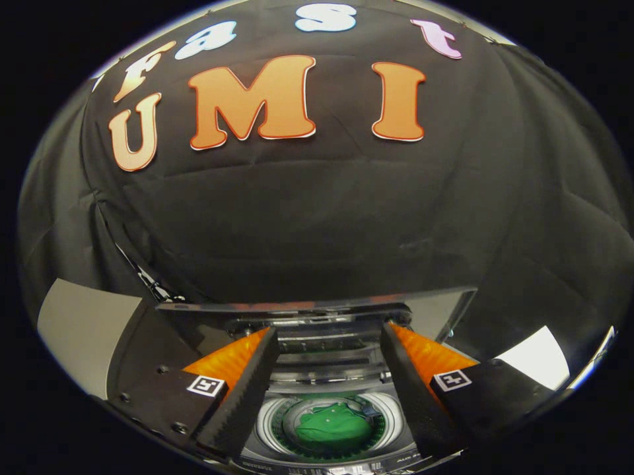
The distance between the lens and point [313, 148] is 56 centimeters.
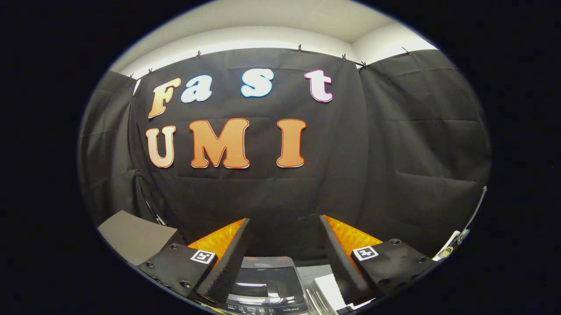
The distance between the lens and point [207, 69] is 66 centimeters.
